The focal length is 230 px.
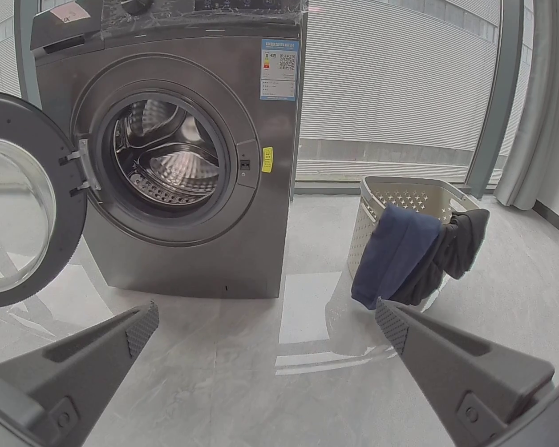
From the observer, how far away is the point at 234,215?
539mm

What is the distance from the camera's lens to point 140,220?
530mm

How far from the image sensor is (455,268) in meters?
0.628

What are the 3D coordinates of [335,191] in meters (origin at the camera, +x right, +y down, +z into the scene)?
(0.333, -0.188, 1.357)

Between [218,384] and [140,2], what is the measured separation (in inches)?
33.18

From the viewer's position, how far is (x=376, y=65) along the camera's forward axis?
1.027 m

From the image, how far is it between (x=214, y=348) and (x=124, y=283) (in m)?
0.365

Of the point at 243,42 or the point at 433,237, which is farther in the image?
the point at 433,237

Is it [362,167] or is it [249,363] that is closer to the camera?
[249,363]

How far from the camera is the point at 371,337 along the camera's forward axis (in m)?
0.658

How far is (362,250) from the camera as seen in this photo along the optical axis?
29.19 inches

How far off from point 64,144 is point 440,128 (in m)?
1.849

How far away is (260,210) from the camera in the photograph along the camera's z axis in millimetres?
533

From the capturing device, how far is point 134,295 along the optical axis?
69.4 centimetres

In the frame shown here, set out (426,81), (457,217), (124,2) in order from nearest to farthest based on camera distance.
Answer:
(124,2) < (457,217) < (426,81)

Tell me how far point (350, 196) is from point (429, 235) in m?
0.868

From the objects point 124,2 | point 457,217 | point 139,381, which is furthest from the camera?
point 457,217

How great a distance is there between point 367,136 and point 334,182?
0.339 meters

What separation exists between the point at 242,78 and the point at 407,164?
1.403 meters

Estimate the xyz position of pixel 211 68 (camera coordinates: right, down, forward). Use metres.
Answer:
(-0.120, -0.274, 0.344)

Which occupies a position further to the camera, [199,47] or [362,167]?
[362,167]

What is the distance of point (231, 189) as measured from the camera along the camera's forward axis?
50.0cm

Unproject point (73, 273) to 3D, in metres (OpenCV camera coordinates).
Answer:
(-0.798, 0.227, 0.708)
